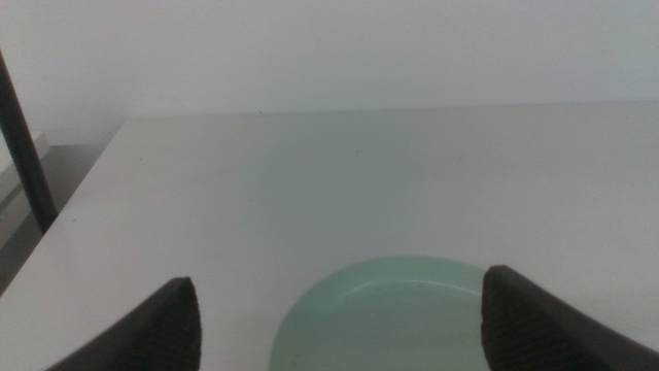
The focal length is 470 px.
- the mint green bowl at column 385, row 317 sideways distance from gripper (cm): right: 3.4
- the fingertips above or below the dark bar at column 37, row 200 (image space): below
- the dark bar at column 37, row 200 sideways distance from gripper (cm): left: 26.8
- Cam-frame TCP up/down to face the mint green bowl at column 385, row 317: down
